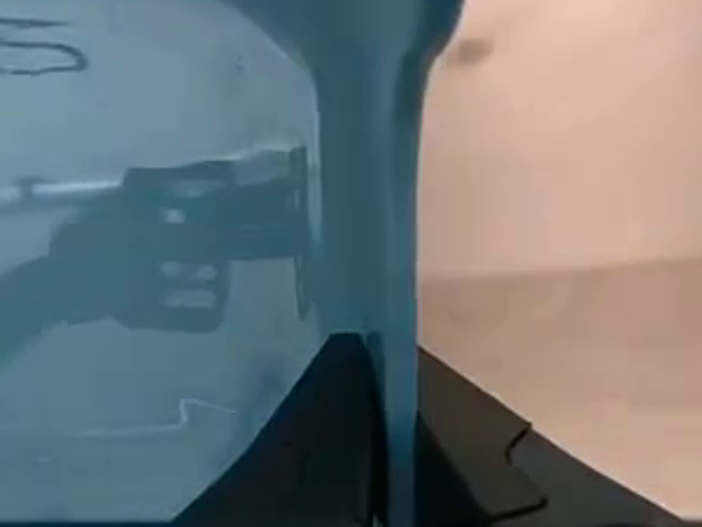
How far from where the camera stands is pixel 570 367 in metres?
0.133

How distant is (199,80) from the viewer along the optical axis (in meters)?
0.123

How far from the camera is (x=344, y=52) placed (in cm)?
12.1

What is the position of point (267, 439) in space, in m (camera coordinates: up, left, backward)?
(-0.017, 0.008, -0.072)

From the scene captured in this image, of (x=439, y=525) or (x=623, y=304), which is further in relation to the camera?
(x=623, y=304)

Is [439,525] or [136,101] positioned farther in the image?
[136,101]

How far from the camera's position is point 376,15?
0.386 ft

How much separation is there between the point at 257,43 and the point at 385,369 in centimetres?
6.1

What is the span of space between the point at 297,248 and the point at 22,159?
2.00 inches

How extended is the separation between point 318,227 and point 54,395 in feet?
0.196

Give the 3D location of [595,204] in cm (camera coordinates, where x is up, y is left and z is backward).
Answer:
(1.0, -3.9, -12.5)

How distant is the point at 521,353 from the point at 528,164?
0.107 feet

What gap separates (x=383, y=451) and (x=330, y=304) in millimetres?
51

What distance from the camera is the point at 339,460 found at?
68 millimetres

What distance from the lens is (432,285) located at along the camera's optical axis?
0.130 meters

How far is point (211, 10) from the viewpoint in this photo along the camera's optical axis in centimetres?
12.1

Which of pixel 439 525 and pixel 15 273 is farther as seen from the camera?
pixel 15 273

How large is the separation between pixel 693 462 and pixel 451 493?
87 millimetres

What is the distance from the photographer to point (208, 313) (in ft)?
0.438

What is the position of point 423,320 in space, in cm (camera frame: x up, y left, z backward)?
(-1.0, -1.2, -13.2)

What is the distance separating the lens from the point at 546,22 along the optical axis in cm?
11.8
